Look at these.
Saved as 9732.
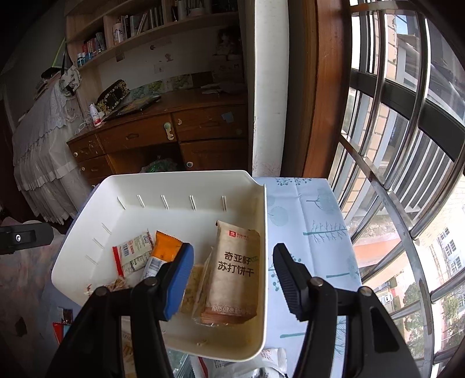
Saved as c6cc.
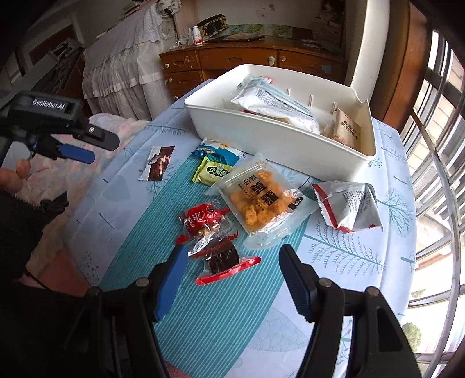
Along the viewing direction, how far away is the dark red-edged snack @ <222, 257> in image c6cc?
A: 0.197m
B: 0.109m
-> A
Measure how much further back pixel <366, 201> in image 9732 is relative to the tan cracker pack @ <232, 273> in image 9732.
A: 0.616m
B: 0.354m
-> A
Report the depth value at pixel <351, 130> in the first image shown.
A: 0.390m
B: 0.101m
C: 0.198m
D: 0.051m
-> A
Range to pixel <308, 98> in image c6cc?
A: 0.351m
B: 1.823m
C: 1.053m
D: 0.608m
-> A
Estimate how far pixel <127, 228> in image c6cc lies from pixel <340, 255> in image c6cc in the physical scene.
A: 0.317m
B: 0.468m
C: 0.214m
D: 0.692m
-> A
